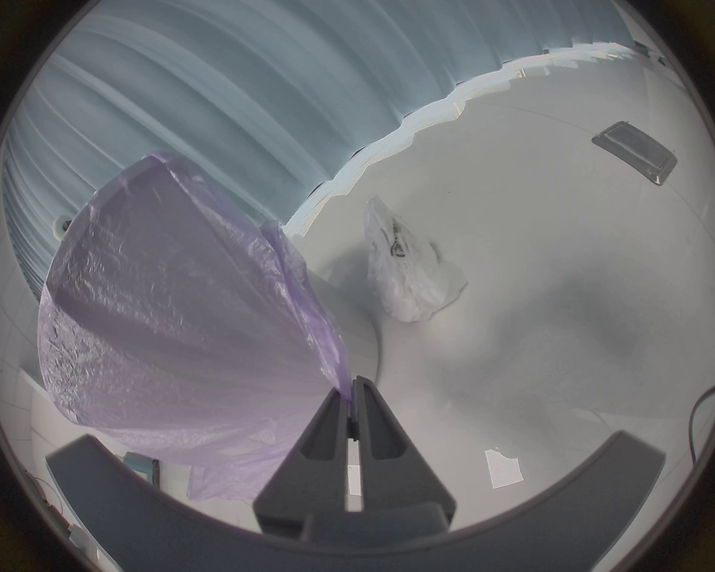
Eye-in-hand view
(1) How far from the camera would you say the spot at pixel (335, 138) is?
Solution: 49.1 cm
